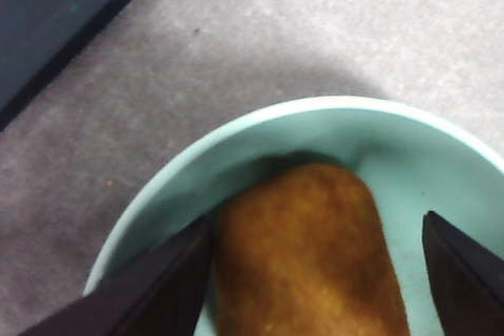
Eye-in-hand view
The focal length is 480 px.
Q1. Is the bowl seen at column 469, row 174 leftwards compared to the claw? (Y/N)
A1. N

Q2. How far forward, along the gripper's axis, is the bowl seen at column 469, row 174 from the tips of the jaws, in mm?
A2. Around 11 mm to go.

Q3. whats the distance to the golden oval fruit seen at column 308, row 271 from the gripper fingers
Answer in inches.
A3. Around 0.5 in, I'd say.

